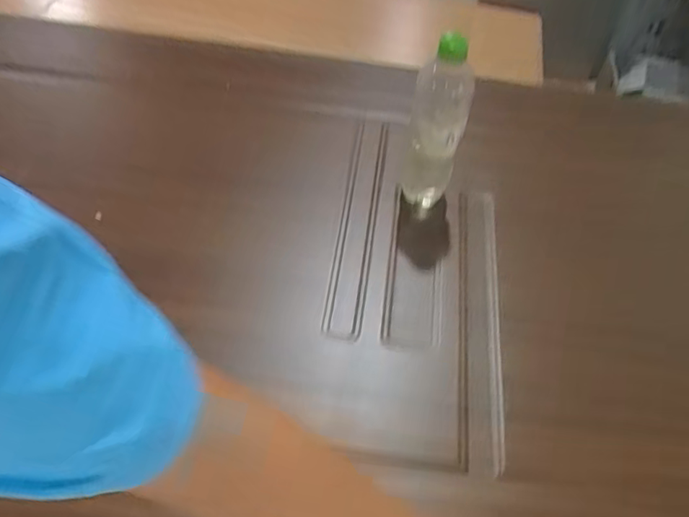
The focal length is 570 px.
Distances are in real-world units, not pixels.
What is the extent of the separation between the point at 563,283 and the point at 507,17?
4.239ft

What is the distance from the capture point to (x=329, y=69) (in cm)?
86.3

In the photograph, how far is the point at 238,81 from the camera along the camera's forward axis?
0.878m

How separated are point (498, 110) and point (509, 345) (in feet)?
1.245

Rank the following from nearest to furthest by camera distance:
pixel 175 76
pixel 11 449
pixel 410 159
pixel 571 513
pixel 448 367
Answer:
pixel 11 449, pixel 571 513, pixel 448 367, pixel 410 159, pixel 175 76

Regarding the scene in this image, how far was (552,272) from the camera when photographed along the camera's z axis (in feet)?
2.166

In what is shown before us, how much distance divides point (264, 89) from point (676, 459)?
2.311 ft

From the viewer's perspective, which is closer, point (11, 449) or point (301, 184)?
point (11, 449)

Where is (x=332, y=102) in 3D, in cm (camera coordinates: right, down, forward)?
(-1.7, -22.4, 82.8)

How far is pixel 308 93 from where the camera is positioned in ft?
2.712

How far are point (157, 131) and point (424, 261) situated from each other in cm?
42.8

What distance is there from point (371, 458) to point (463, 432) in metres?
0.091

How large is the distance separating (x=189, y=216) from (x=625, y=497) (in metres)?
0.545

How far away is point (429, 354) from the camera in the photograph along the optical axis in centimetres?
58.6

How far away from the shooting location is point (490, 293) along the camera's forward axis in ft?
2.064

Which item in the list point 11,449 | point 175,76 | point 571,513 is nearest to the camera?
point 11,449

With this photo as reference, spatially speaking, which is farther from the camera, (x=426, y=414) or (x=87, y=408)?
(x=426, y=414)

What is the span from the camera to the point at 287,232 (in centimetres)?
68.8

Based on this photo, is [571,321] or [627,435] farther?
[571,321]

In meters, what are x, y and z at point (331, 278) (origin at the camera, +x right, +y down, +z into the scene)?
(-0.014, 0.022, 0.645)

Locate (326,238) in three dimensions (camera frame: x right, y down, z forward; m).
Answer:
(-0.021, -0.024, 0.684)

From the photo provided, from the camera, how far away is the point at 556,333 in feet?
1.984

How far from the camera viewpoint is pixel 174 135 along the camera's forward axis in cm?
81.8
